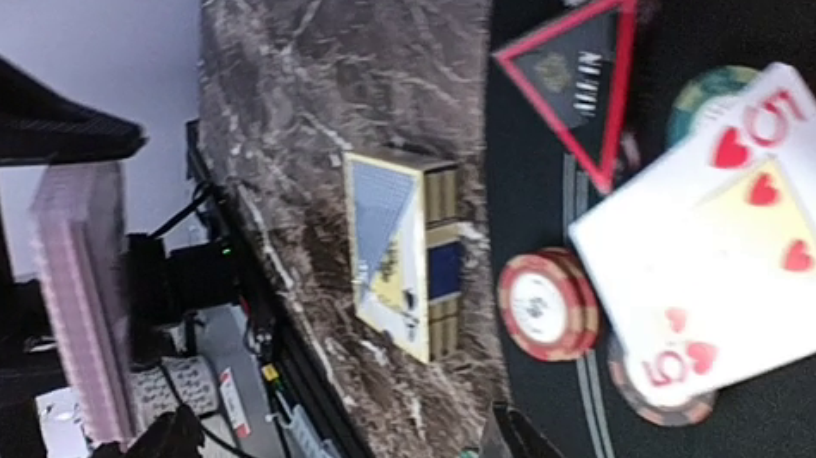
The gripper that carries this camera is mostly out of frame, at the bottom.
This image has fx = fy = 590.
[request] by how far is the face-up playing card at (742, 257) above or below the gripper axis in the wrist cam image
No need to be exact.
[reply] 0.01 metres up
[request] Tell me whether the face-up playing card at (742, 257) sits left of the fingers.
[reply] nope
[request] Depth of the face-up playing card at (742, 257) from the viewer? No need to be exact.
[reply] ~0.12 metres
